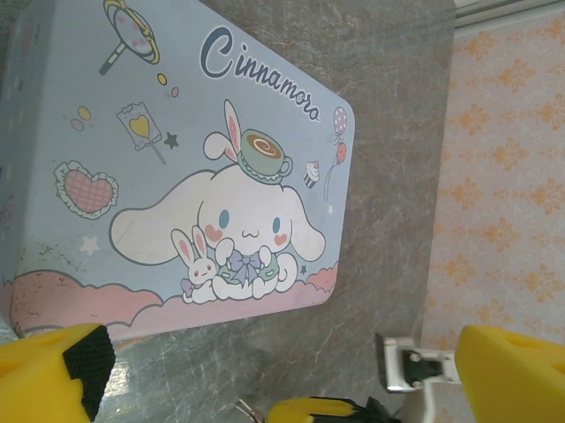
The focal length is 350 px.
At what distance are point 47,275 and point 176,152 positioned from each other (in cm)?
5.8

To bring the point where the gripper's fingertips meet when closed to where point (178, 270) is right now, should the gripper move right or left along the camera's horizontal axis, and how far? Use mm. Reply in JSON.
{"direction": "left", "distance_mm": 40}

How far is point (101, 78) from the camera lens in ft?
0.353

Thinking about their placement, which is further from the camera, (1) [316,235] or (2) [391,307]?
(2) [391,307]

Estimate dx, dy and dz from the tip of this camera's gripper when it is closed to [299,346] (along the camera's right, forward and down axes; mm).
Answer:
(19, 236, 94)

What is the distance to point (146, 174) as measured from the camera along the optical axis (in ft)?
0.400

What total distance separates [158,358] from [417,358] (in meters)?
0.182

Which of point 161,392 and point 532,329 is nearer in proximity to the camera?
point 161,392

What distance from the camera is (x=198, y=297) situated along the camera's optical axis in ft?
0.469

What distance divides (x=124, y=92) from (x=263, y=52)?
72 mm

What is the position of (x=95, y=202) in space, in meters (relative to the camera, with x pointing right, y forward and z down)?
(-0.058, 0.110, -0.003)

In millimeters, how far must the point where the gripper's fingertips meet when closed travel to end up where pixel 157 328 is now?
59

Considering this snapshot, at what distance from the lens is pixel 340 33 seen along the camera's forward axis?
0.343 metres

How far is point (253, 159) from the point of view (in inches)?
6.32

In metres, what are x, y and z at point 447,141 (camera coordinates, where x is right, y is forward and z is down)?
(0.332, 0.678, -0.140)

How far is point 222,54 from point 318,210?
100 millimetres

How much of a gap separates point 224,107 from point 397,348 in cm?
21.8

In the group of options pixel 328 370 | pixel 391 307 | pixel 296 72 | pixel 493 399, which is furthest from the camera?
pixel 391 307

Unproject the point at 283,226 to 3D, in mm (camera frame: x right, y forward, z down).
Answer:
(3, 181, 7)

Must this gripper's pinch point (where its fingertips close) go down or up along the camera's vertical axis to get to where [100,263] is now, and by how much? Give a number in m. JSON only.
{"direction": "up", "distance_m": 0.018}

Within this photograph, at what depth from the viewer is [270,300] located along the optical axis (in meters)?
0.178

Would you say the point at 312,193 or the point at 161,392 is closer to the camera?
the point at 312,193

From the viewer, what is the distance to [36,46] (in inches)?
4.28

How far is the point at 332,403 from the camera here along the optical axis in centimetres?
28.2

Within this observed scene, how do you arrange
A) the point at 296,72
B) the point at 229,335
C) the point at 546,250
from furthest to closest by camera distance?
the point at 546,250 → the point at 229,335 → the point at 296,72

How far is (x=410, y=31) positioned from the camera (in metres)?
0.473
